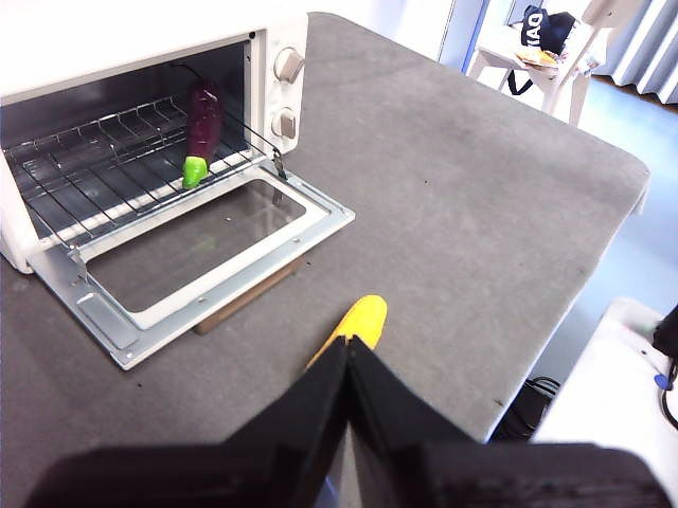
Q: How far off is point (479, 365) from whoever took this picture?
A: 19.2 in.
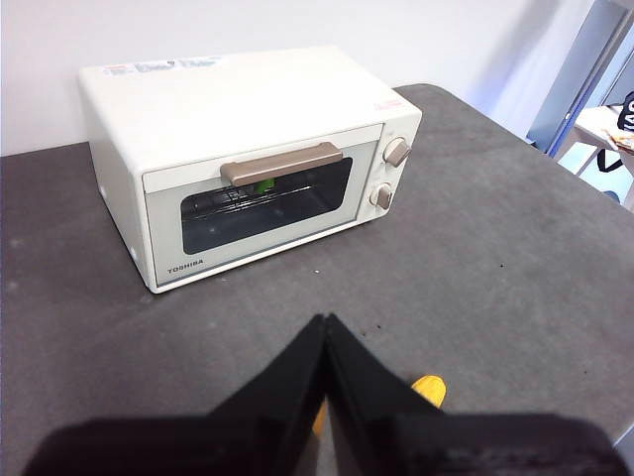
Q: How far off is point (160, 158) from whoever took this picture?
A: 16.2 in.
